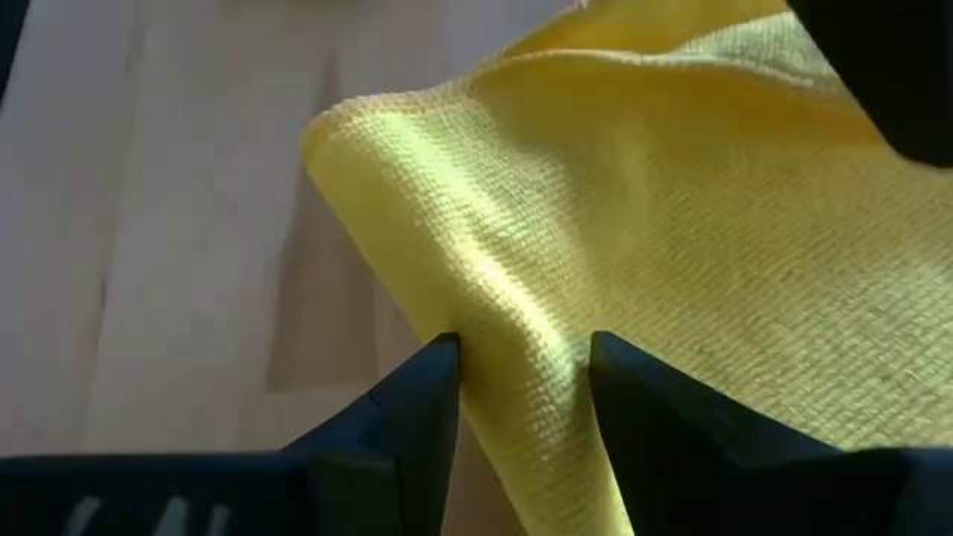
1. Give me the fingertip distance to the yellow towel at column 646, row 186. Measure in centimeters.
That's about 5.8 centimeters.
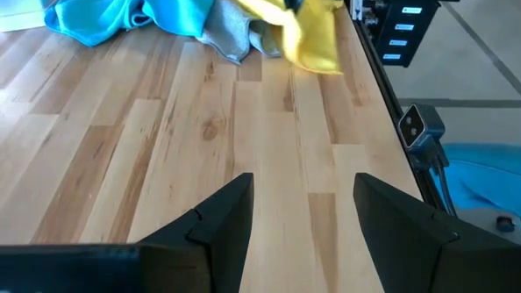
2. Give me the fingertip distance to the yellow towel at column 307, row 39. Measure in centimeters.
That's about 42.4 centimeters.
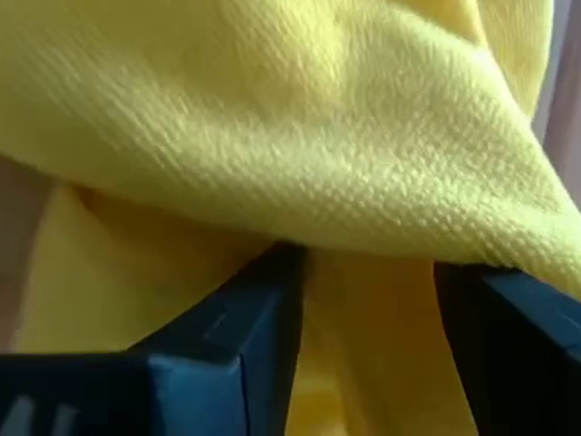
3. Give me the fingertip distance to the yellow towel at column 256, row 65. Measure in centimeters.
That's about 4.9 centimeters.
